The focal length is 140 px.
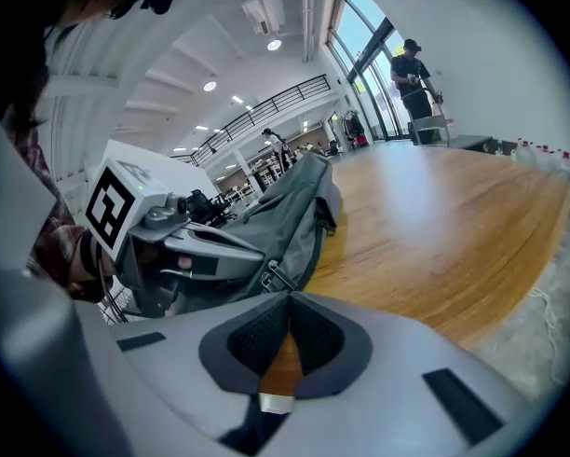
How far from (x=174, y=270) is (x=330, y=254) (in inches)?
7.73

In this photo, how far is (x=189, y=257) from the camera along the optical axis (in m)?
0.11

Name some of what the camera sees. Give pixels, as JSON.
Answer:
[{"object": "bag", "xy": [291, 211]}]

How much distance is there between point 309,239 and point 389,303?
0.12 m

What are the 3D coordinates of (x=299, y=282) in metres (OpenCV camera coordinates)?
(0.017, 0.064, 0.162)

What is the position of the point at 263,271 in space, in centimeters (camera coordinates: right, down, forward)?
(-2.4, 4.7, 14.7)

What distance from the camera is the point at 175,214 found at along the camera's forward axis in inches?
5.15

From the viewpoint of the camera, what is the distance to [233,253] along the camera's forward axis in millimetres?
136

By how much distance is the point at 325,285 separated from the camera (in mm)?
161

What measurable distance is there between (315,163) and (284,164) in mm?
3141

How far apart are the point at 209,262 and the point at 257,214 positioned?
27.4 centimetres

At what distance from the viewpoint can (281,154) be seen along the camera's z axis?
2.92 metres

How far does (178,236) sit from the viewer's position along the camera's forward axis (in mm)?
118

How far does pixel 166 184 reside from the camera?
3014 millimetres

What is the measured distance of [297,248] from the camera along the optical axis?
0.18 m
